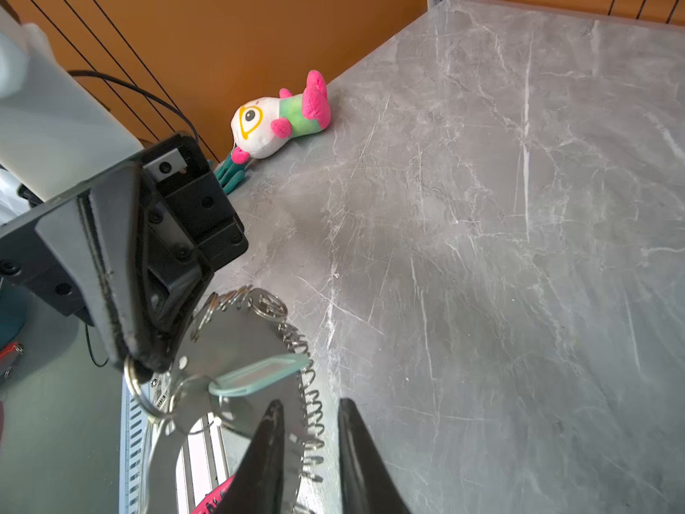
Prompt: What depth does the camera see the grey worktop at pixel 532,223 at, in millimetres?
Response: 326 mm

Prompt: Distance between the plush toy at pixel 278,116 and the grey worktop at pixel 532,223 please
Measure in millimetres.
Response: 401 mm

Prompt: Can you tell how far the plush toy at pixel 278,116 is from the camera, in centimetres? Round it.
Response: 49 cm

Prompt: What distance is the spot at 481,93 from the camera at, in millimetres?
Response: 451 mm

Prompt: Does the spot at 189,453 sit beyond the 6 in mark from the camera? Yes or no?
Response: yes

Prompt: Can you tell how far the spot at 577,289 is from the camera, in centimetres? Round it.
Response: 28 cm

